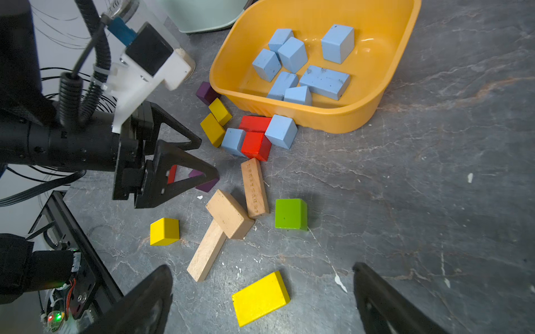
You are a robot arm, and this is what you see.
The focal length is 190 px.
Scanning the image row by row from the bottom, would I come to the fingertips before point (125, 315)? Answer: No.
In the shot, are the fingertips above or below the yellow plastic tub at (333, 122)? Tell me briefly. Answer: The fingertips appear below the yellow plastic tub at (333, 122) in the shot.
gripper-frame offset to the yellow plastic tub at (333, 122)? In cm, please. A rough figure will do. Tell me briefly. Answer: Estimate: 8 centimeters right, 4 centimeters up and 14 centimeters forward.
